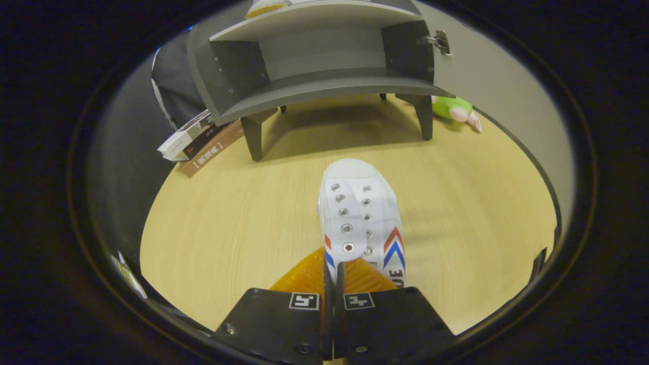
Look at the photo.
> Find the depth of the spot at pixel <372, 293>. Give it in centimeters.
6.6 centimeters
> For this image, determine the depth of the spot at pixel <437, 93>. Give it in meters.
0.187 meters
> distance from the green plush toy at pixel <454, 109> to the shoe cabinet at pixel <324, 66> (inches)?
15.3 inches
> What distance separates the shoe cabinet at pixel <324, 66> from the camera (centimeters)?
36.0 centimeters
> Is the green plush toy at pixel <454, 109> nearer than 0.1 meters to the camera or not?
no
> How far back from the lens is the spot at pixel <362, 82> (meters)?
0.212 meters
